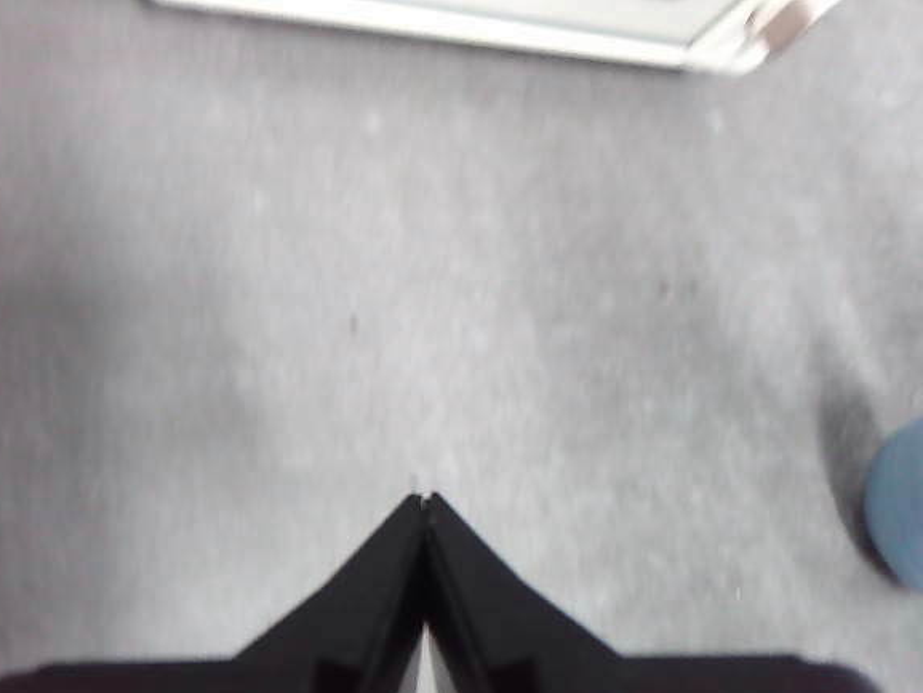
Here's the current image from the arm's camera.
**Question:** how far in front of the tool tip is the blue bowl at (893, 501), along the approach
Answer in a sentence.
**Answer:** Moving straight along its axis, the tool tip reaches the level of the blue bowl after 22.8cm.

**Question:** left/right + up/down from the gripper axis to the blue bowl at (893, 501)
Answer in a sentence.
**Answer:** The in-plane displacement from the gripper axis to the blue bowl at (893, 501) amounts to 25.2cm right and 13.1cm down.

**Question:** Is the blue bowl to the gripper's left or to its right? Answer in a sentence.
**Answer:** To bring the tool in line with the blue bowl, nudge it right.

